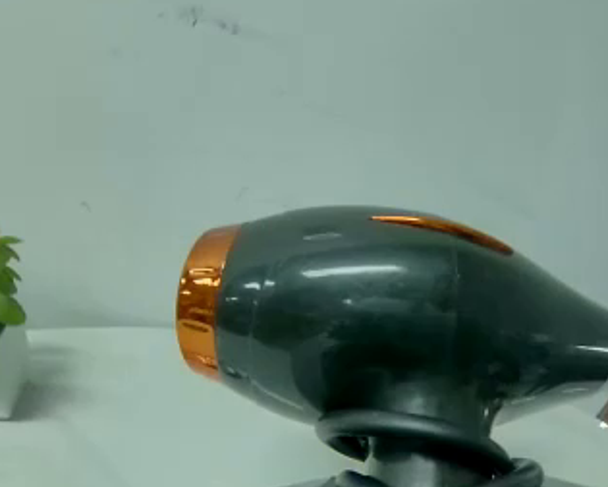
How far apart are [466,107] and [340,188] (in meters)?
0.16

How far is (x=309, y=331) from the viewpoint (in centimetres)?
9.1

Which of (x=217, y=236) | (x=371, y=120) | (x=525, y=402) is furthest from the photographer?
(x=371, y=120)

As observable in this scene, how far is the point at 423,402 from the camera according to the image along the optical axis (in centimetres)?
7.7

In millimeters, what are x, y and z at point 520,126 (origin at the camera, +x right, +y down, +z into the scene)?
(235, -159, 292)

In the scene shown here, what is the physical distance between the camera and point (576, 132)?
29.5 cm

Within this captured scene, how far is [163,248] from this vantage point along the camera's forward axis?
0.993ft

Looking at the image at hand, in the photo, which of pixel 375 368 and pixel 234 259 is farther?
pixel 234 259

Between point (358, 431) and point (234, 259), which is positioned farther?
point (234, 259)

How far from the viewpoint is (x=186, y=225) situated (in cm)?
29.8

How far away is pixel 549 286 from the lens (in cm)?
7.9

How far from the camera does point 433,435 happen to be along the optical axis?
0.07 meters

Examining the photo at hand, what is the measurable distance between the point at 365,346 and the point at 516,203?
1.179 ft

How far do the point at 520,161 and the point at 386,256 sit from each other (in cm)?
33.6

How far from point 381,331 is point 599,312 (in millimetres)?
89

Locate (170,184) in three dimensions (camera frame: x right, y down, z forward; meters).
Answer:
(-0.120, -0.056, 0.287)

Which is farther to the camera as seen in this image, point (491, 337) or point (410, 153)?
point (410, 153)

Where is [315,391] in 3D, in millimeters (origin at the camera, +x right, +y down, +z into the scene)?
(1, 49, 93)

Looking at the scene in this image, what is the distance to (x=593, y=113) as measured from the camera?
0.937 ft

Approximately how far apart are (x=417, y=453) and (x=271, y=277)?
0.07 meters

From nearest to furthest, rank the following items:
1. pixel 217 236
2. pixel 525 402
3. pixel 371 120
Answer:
pixel 525 402
pixel 217 236
pixel 371 120

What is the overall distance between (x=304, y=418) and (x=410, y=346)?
0.164ft

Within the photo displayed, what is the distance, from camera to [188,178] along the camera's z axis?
28.7cm
